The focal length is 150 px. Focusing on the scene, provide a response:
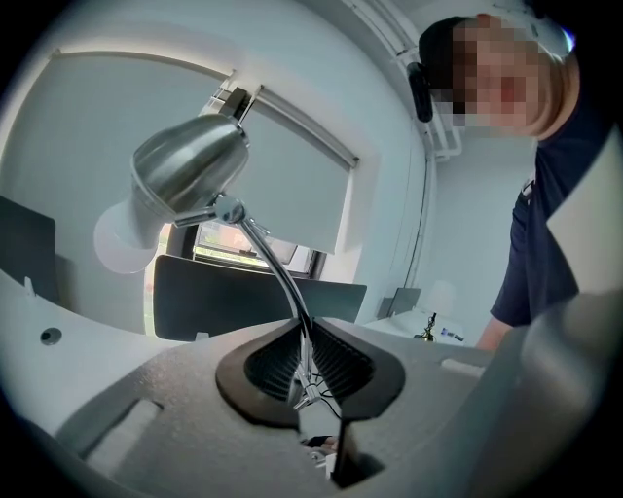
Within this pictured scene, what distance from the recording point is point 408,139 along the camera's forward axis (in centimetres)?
104.9

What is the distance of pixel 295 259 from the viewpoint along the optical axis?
1127 mm

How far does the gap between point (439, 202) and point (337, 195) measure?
161.0cm

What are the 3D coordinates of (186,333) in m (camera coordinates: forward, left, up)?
(0.287, 0.327, -0.228)

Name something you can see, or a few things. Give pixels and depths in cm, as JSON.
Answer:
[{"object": "lamp", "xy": [190, 171], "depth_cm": 5.5}]

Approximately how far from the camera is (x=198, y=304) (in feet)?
0.986

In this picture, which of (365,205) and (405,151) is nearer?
(365,205)

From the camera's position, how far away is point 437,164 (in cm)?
147.5

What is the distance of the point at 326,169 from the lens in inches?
30.16

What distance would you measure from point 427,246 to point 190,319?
2.025 meters

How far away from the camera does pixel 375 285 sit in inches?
36.57

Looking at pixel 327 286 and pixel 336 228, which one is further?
pixel 336 228

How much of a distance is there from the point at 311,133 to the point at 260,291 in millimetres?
798

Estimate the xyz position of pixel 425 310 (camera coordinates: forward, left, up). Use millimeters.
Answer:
(1360, -1339, -736)

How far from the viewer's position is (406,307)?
121.9 cm

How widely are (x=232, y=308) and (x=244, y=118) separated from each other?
75.2 cm

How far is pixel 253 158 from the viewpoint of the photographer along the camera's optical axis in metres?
0.554

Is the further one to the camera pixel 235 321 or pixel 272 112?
pixel 272 112
